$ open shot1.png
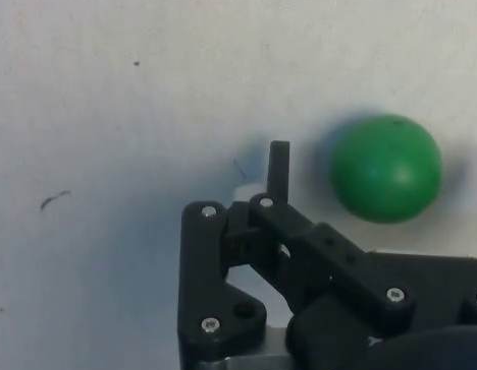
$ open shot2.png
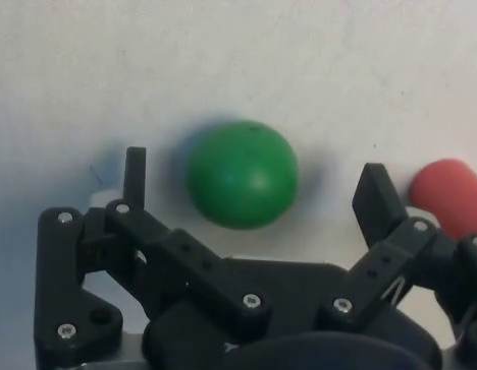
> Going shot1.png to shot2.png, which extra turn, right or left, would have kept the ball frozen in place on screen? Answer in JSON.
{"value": "left"}
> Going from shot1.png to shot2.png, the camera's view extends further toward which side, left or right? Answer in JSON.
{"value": "right"}
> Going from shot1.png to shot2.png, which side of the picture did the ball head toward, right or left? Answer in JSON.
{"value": "left"}
